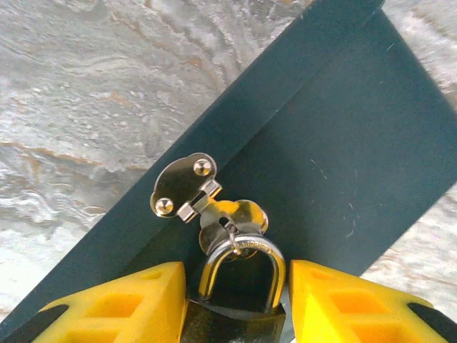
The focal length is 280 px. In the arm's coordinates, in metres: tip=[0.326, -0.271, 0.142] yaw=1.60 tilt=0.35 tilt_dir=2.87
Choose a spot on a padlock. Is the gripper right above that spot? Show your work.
Padlock: at (211, 323)
Going straight down, the gripper lands at: (235, 277)
Error right in the image: about -0.009 m
Error up in the image: about -0.006 m
Image right, in the arm's axes = (cos(yaw), sin(yaw)) = (cos(1.60), sin(1.60)) = (-0.029, 1.000)
Image up, in the arm's axes = (-sin(yaw), cos(yaw)) = (-1.000, -0.029)
Move = error right * image right + error up * image up = -0.009 * (-0.029, 1.000) + (-0.006) * (-1.000, -0.029) = (0.006, -0.009) m
Target = tip + move = (0.326, -0.271) + (0.006, -0.009) = (0.332, -0.280) m
Length of the move = sqrt(0.006^2 + (-0.009)^2) = 0.011 m
Lined up (within 0.02 m)? 0.011 < 0.02, so yes
